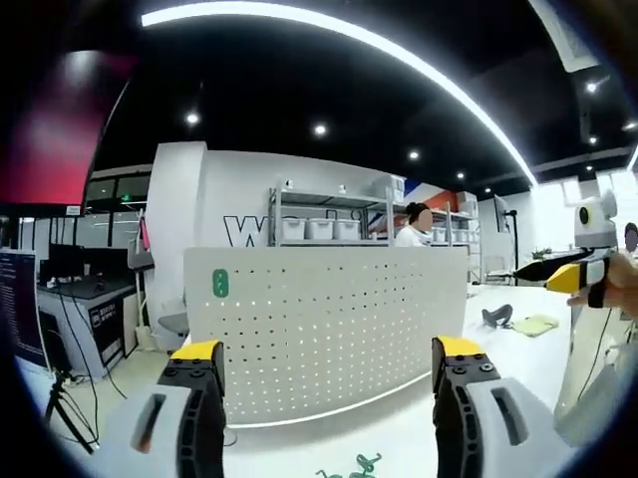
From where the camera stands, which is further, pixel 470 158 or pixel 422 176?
pixel 422 176

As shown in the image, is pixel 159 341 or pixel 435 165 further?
pixel 435 165

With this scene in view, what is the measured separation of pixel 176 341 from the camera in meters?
1.77

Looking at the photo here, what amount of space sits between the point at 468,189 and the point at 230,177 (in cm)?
543.0

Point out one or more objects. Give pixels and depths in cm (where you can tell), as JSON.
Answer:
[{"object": "white perforated mounting plate", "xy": [319, 329], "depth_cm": 35.6}, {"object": "person", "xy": [414, 227], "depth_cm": 176.9}, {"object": "tripod", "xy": [71, 426]}, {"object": "yellow-green cloth", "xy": [535, 325]}]

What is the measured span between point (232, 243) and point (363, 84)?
250.6 centimetres

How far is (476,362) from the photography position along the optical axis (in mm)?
63

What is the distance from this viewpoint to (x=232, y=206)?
255.1 cm

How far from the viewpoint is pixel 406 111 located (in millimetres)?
2231

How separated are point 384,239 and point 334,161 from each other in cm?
146.1

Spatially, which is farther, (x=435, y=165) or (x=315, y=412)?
(x=435, y=165)

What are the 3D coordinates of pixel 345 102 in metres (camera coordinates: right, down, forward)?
(0.256, -1.736, 2.147)

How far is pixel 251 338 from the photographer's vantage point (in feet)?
1.02

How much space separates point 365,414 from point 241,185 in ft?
9.23

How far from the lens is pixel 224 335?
0.29 m

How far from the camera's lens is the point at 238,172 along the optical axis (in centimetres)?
260.2

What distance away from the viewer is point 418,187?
3.94 m

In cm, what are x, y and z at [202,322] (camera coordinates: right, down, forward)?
(-19.5, 12.6, 28.1)
